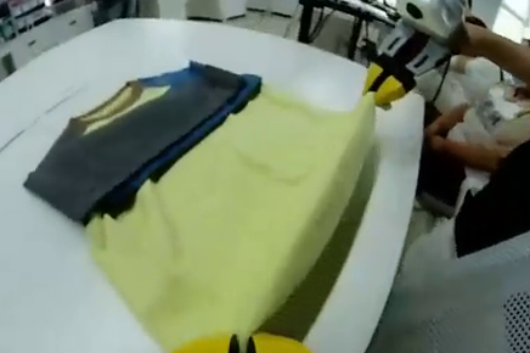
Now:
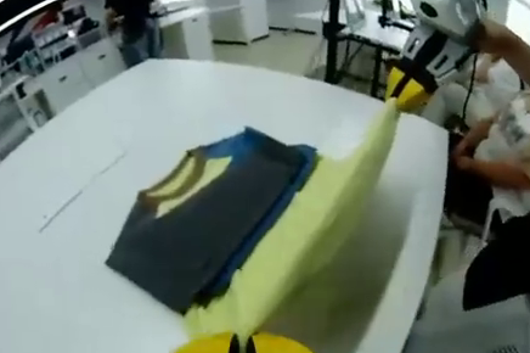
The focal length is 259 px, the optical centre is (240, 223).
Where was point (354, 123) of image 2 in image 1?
[320, 79]
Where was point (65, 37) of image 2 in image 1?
[41, 6]
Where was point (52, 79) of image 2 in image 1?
[22, 44]
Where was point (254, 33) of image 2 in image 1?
[231, 12]
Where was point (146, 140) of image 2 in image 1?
[97, 82]
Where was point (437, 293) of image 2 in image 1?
[415, 250]
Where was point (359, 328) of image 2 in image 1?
[323, 276]
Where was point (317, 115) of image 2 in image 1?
[282, 64]
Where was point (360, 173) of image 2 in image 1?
moved
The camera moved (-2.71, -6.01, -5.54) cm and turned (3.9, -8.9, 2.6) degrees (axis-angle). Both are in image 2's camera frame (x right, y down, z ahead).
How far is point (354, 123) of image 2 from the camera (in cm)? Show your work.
In image 1: (320, 79)
Lens distortion: too large to triangulate
Estimated depth ≈ 47.8 cm
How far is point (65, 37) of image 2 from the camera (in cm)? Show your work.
In image 1: (41, 6)
Lens distortion: too large to triangulate
Estimated depth ≈ 330.2 cm
